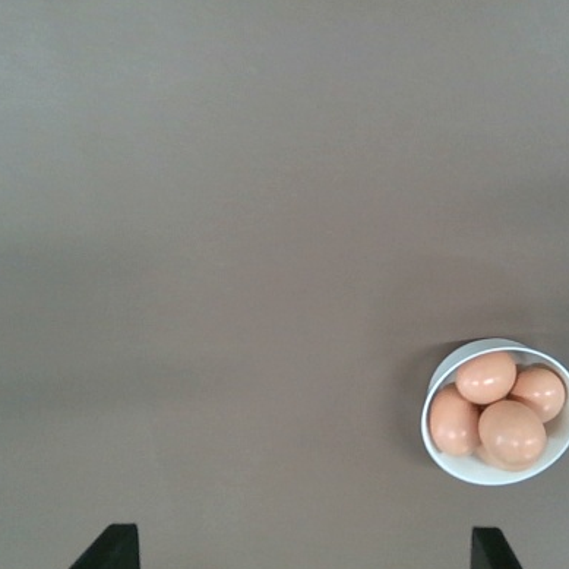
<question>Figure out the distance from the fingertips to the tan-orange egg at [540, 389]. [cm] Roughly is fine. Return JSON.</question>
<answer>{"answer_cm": 30}</answer>
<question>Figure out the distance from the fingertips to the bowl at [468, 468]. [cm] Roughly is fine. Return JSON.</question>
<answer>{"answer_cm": 31}</answer>
